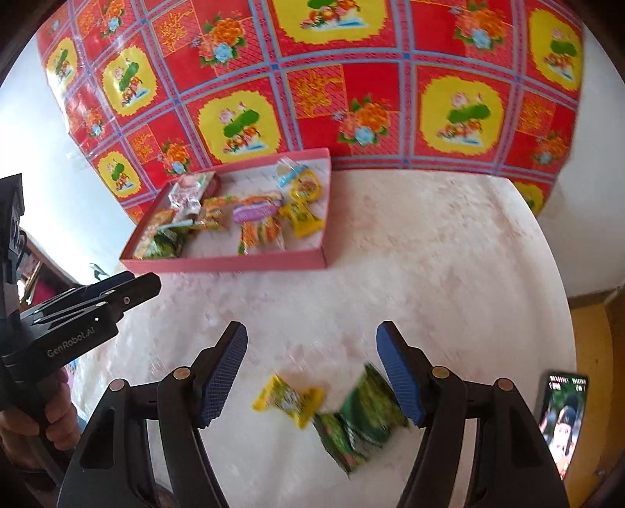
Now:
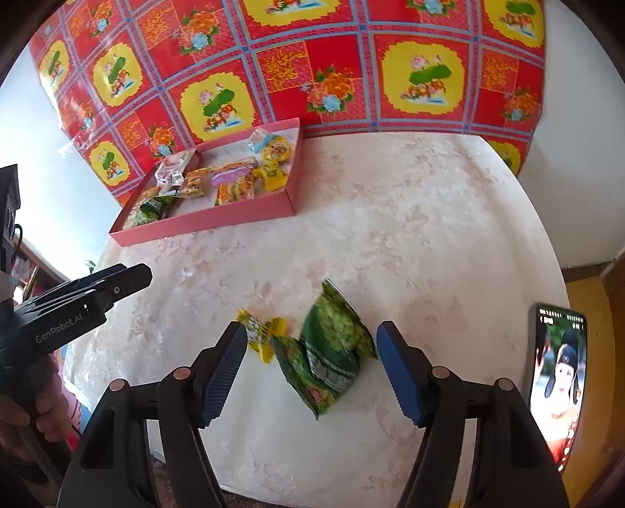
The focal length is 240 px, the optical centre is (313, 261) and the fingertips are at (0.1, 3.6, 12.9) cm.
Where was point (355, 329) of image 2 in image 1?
[393, 408]
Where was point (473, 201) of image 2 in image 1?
[504, 263]
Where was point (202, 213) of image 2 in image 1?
[225, 259]
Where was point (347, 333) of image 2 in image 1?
[385, 413]
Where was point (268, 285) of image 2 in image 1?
[300, 347]
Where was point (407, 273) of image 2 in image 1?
[439, 344]
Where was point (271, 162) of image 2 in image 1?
[300, 202]
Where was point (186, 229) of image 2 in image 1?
[205, 269]
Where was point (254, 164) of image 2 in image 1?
[281, 201]
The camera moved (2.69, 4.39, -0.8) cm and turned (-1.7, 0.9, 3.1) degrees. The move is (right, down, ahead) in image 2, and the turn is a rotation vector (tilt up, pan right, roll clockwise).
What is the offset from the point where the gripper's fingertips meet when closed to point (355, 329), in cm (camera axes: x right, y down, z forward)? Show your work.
In image 1: (393, 408)
Lens distortion: too large to triangulate
Estimated depth ~ 13.0 cm
Right of the camera ~ 2.4 cm
Down from the camera ~ 3.9 cm
From the fingertips = (right, down, depth) - fingertips = (2.4, 3.9, 13.0) - (0.1, 3.6, 12.9) = (2.3, 0.3, 0.1) cm
Between the fingers? maybe
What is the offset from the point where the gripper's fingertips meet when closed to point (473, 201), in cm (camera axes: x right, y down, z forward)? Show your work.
In image 1: (504, 263)
Lens distortion: too large to triangulate
Estimated depth ~ 19.2 cm
Right of the camera ~ 15.7 cm
Down from the camera ~ -5.8 cm
From the fingertips = (right, down, depth) - fingertips = (15.7, -5.8, 19.2) - (0.1, 3.6, 12.9) = (15.6, -9.4, 6.3) cm
Between the fingers? no
